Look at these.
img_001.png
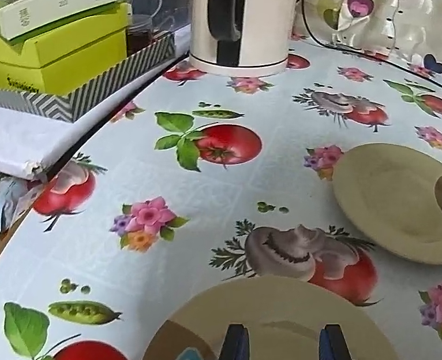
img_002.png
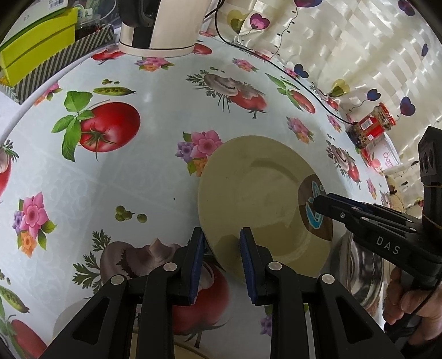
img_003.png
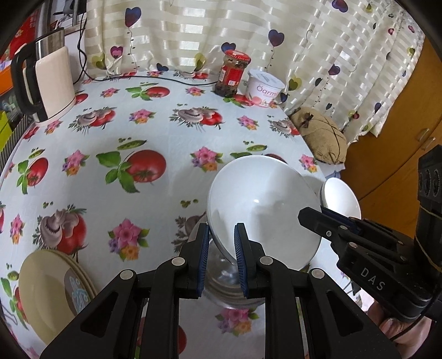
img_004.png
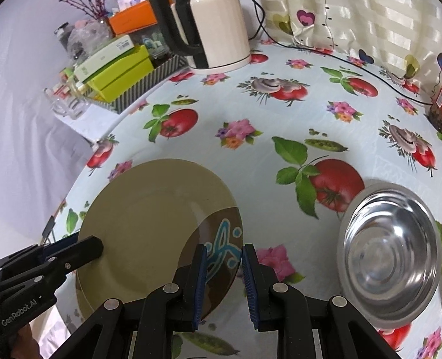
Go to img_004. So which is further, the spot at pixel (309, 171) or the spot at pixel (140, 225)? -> spot at pixel (309, 171)
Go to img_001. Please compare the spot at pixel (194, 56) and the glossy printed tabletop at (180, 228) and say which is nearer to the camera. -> glossy printed tabletop at (180, 228)
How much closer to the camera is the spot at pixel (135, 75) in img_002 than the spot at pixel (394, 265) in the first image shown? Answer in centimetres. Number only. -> 6.0
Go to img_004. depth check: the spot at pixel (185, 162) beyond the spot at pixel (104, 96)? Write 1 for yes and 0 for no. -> 0
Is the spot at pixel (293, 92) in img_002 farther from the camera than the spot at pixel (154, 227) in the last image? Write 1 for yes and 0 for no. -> 1
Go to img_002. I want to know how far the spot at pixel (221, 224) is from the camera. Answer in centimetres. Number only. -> 12.3
